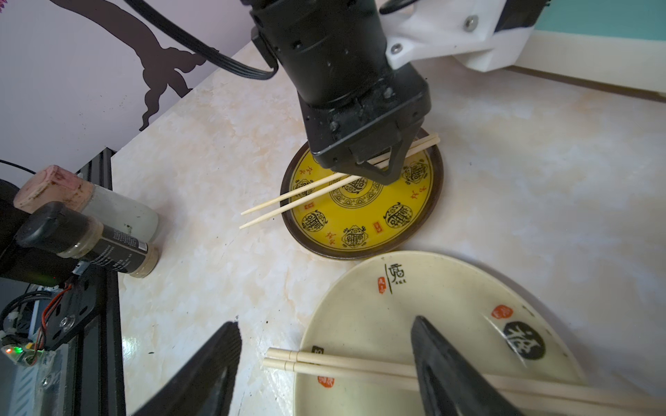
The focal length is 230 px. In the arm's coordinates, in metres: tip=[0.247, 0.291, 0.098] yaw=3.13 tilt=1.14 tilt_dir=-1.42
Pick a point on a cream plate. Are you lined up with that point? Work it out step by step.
Cream plate: pixel (401, 285)
Going straight down, the gripper lands at: (366, 354)
Offset right in the image ≈ 0.031 m
Offset up in the image ≈ 0.038 m
Image right, in the arm's axes = (cos(yaw), sin(yaw)) = (cos(3.13), sin(3.13)) = (-1.000, 0.012)
Image up, in the arm's axes = (-sin(yaw), cos(yaw)) = (-0.012, -1.000)
Move = offset right · image right + offset up · image up = 0.031 · (-1.000, 0.012) + 0.038 · (-0.012, -1.000) = (-0.031, -0.038) m
Target = tip + move = (0.247, 0.291) + (-0.031, -0.038) = (0.216, 0.253) m
Distance to move = √((-0.031)² + (-0.038)²) = 0.049 m
Lined up (within 0.02 m)? 0.049 ≥ 0.02, so no
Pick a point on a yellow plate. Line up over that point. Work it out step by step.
Yellow plate: pixel (355, 223)
Going straight down, the gripper lands at: (366, 354)
Offset right in the image ≈ 0.001 m
Offset up in the image ≈ 0.093 m
Image right, in the arm's axes = (cos(yaw), sin(yaw)) = (cos(3.13), sin(3.13)) = (-1.000, 0.012)
Image up, in the arm's axes = (-sin(yaw), cos(yaw)) = (-0.012, -1.000)
Move = offset right · image right + offset up · image up = 0.001 · (-1.000, 0.012) + 0.093 · (-0.012, -1.000) = (-0.002, -0.093) m
Target = tip + move = (0.247, 0.291) + (-0.002, -0.093) = (0.245, 0.198) m
Distance to move = √((-0.002)² + (-0.093)²) = 0.093 m
Lined up already (within 0.02 m)? 0.093 ≥ 0.02, so no
